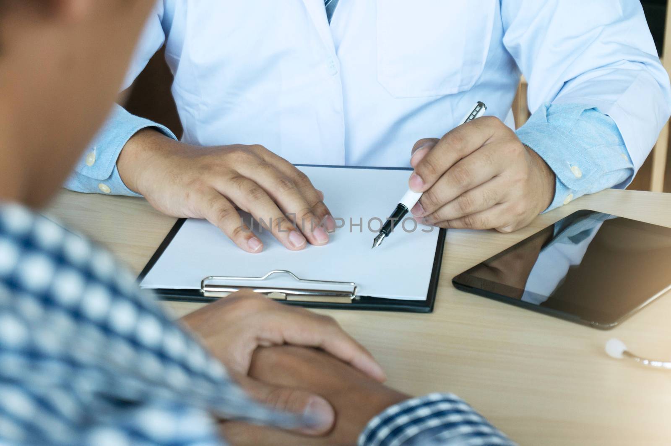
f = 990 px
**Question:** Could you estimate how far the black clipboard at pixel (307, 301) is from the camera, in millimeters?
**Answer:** roughly 722 millimeters

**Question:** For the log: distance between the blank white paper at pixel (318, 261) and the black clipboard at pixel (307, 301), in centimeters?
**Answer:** roughly 5.7 centimeters

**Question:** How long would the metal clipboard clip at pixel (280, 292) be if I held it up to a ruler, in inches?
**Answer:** roughly 4.5 inches

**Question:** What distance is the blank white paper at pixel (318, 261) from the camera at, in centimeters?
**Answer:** roughly 77.1 centimeters

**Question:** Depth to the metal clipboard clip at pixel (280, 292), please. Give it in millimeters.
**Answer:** roughly 724 millimeters

